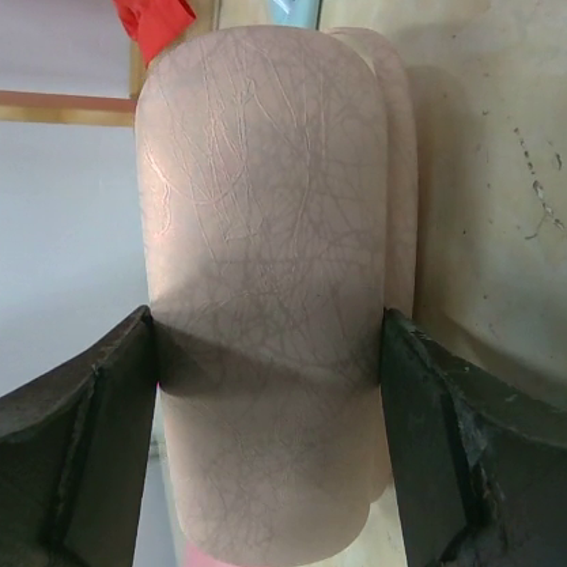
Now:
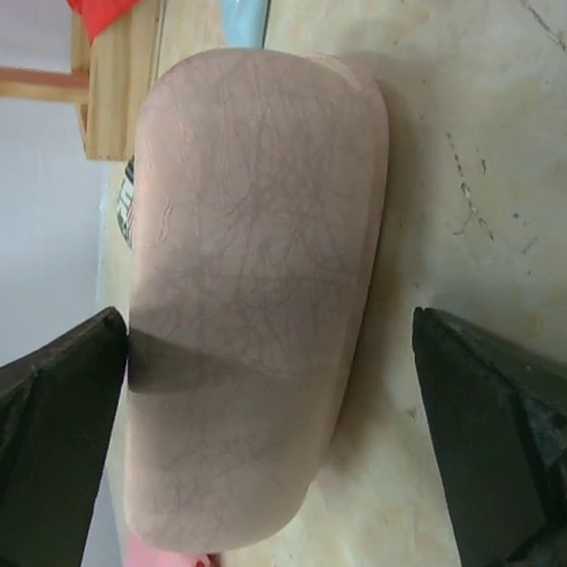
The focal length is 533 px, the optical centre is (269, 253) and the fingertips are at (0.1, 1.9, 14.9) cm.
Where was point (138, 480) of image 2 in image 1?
[182, 483]
